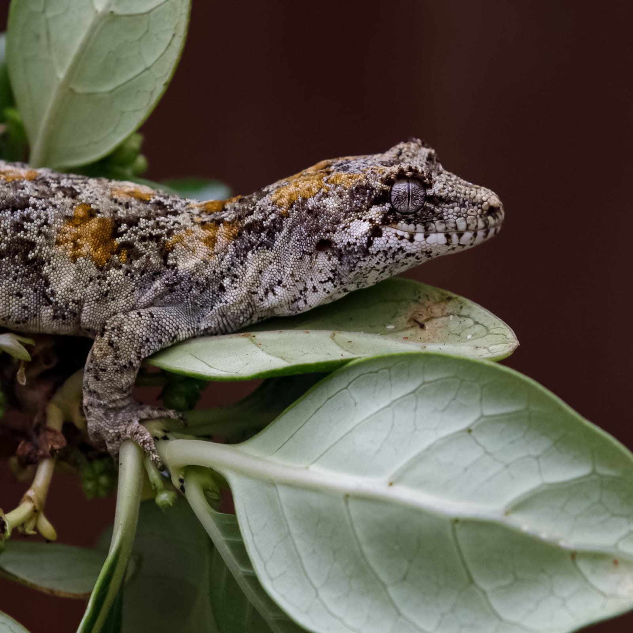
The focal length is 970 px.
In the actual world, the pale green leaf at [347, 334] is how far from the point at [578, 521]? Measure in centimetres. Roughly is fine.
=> About 3 cm
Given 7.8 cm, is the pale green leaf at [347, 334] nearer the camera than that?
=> No
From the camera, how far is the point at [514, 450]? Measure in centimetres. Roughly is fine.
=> About 9 cm
